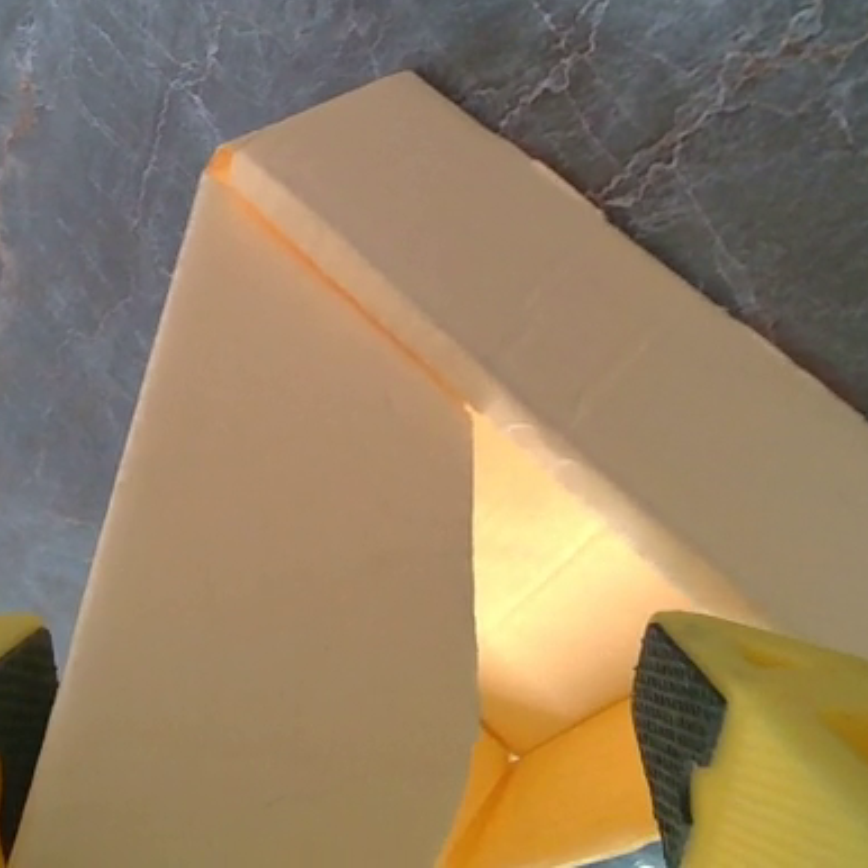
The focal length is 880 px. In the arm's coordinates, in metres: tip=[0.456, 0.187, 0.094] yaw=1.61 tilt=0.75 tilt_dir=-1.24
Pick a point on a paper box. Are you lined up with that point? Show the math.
Paper box: pixel (448, 439)
Spot straight below the gripper: (652, 334)
Error right in the image ≈ -0.005 m
Error up in the image ≈ 0.010 m, after correcting for the viewing angle (in raw pixels, the point is below the landing spot)
Image right, in the arm's axes = (cos(yaw), sin(yaw)) = (cos(1.61), sin(1.61)) = (-0.039, 0.999)
Image up, in the arm's axes = (-sin(yaw), cos(yaw)) = (-0.999, -0.039)
Move = error right · image right + error up · image up = -0.005 · (-0.039, 0.999) + 0.010 · (-0.999, -0.039) = (-0.010, -0.005) m
Goal = tip + move = (0.456, 0.187) + (-0.010, -0.005) = (0.446, 0.182) m
Length of the move = √((-0.010)² + (-0.005)²) = 0.011 m
Lined up (within 0.02 m)? 0.011 < 0.02, so yes
